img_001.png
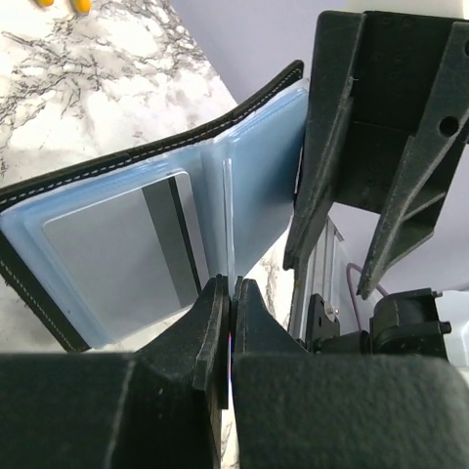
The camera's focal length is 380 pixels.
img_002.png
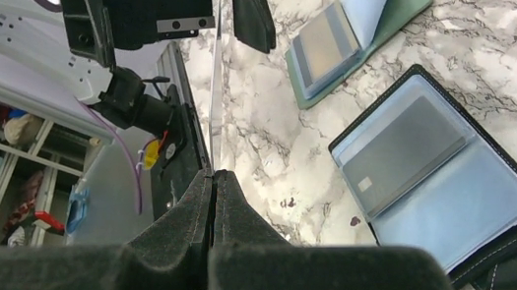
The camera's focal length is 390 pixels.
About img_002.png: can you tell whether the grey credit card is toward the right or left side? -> right
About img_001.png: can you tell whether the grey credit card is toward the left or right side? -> left
